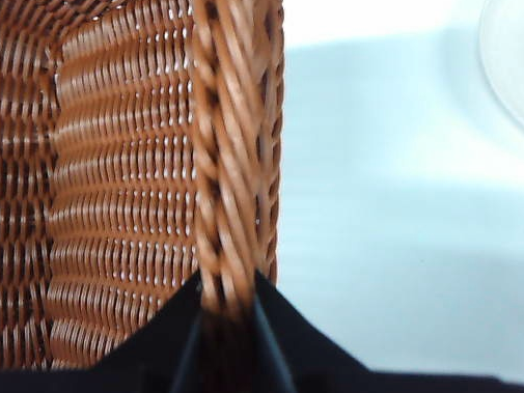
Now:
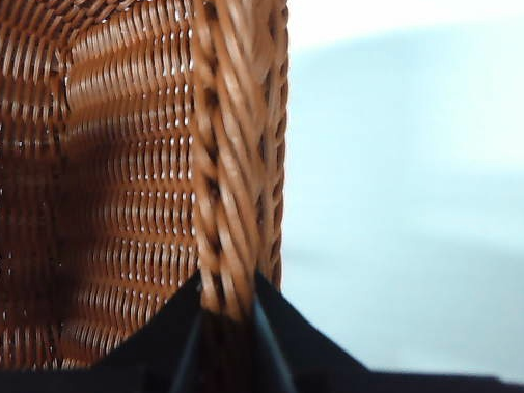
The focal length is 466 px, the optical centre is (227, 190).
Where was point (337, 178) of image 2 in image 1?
hidden
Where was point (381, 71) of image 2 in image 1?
hidden
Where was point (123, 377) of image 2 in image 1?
on the gripper
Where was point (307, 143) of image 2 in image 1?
hidden
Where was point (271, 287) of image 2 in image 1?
on the gripper
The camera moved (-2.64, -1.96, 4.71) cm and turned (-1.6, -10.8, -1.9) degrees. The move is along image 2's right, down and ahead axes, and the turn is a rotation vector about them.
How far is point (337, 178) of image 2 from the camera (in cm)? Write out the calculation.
In image 1: hidden, so can't triangulate
Depth by eye ≈ 33.4 cm
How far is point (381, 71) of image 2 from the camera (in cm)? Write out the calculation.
In image 1: hidden, so can't triangulate
Depth by eye ≈ 35.0 cm
